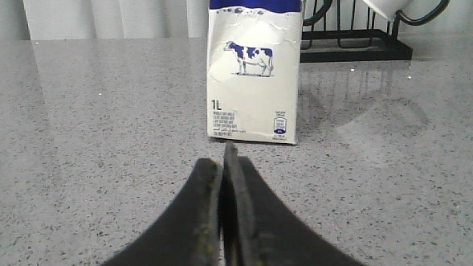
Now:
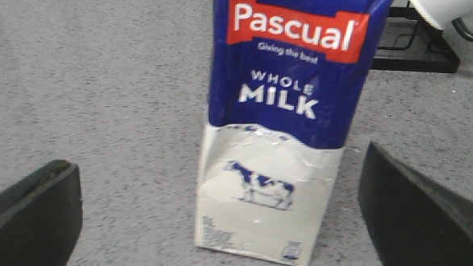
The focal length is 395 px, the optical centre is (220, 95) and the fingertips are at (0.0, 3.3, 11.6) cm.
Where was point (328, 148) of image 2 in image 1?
[289, 11]
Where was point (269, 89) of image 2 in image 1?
out of view
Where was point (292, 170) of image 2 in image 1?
[269, 37]
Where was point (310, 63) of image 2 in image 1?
out of view
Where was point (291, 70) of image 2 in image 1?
out of view
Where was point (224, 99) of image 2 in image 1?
out of view
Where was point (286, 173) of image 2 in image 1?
[265, 40]
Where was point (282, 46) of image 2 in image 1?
out of view
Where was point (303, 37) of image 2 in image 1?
out of view
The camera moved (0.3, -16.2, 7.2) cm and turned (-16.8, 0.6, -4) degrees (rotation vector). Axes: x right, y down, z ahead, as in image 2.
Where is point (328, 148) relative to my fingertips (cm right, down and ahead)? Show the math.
Same point in image 1: (289, 11)
Lens distortion: small
Corrected for the turn = (289, 11) rotated by (16.8, -0.6, 4) degrees = (303, -116)
Disparity in y = -116 - 148 = -264 px
Pixels from centre = -116 - 95 = -211 px
Depth = (focal length · move down - pixels from centre · move ahead) / disparity = (395 · (-16.2) - (-211) · 7.2) / (-264) = (-6399 - (-1519.2)) / (-264) = -4879.8 / (-264) = 18.5 cm
Right of the camera = (x - centre x) · depth / focal length = (328 - 220) · 18.5 / 395 = 5.1 cm
Down from the camera = (y - centre y) · depth / focal length = (148 - 95) · 18.5 / 395 = 2.5 cm
Offset = (right, down, depth) - fingertips = (5.1, 2.5, 18.5) - (0.0, 3.3, 11.6) = (5.1, -0.8, 6.9) cm
If I closed now, would that point be between the fingertips? no
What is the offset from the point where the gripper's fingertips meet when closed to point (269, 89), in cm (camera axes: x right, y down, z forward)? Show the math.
Same point in image 1: out of view, so can't triangulate
Depth ≈ 17.9 cm
Right of the camera = (x - centre x) · depth / focal length = (269 - 220) · 17.9 / 395 = 2.2 cm
Down from the camera = (y - centre y) · depth / focal length = (89 - 95) · 17.9 / 395 = -0.3 cm
Offset = (right, down, depth) - fingertips = (2.2, -0.3, 17.9) - (0.0, 3.3, 11.6) = (2.2, -3.6, 6.3) cm
If I closed now, would that point be between the fingertips? no
